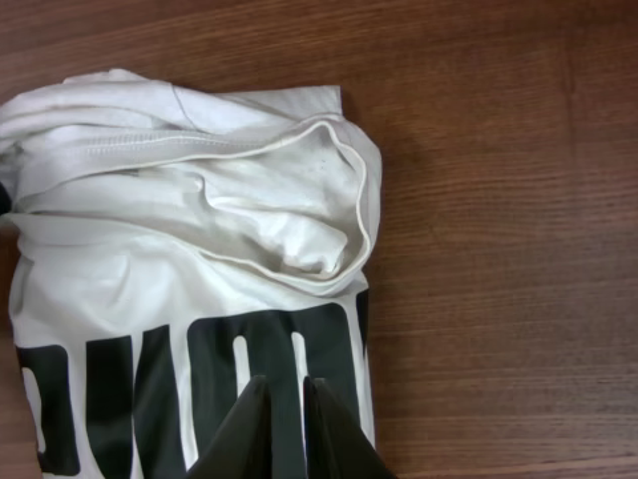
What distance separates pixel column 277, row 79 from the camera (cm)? Approx. 23.8 cm.
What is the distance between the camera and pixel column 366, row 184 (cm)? Approx. 21.1 cm.
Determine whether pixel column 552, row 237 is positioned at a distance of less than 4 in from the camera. No.
